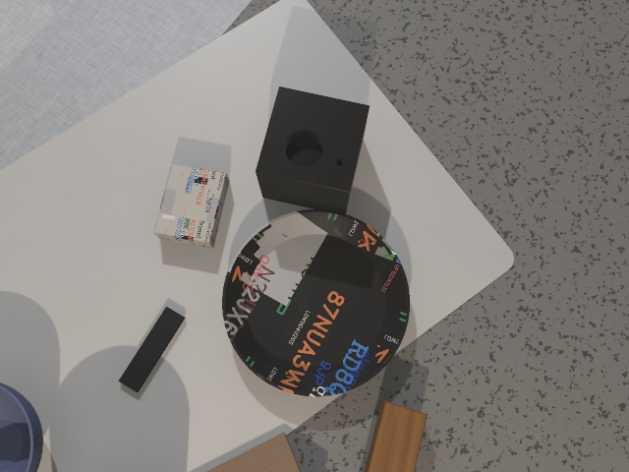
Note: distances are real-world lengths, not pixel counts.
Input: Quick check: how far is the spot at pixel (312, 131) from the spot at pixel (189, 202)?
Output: 12.9 cm.
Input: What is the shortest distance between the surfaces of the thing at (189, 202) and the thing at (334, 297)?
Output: 2.6 cm.
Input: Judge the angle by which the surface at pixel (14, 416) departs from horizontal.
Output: 34 degrees.
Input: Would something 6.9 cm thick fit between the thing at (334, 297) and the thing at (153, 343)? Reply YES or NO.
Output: NO.
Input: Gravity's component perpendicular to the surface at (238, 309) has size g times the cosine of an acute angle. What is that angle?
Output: 46 degrees.
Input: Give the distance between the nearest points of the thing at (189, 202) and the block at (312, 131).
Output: 3.4 cm.
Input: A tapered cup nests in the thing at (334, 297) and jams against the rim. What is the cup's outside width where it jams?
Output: 15.7 cm.
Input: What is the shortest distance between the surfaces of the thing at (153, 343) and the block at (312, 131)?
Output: 13.1 cm.
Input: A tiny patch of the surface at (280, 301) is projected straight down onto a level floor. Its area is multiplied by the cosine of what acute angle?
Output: 0 degrees.
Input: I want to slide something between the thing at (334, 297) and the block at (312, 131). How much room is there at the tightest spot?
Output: 0.4 cm.
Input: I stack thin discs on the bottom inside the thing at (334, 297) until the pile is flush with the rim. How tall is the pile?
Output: 1.7 cm.
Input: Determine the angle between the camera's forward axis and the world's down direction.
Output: 15 degrees.
